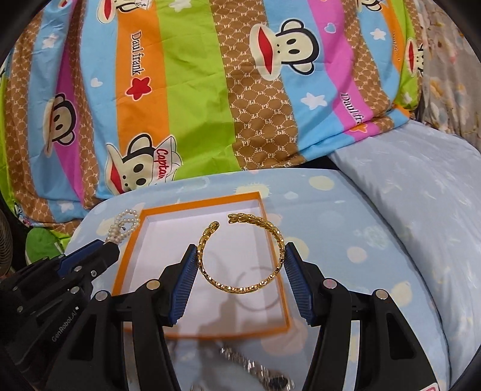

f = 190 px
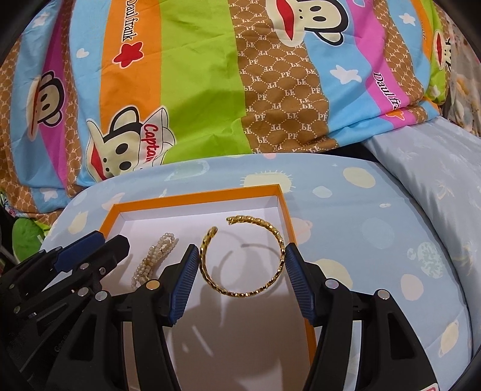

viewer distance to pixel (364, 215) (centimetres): 18
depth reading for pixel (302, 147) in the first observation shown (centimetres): 38
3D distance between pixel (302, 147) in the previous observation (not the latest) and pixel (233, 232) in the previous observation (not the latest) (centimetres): 24
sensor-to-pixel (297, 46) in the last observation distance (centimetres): 26
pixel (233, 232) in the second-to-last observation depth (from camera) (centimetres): 27
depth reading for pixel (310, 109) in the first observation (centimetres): 37
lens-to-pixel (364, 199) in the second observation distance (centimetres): 20
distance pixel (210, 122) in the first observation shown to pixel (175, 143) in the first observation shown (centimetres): 9
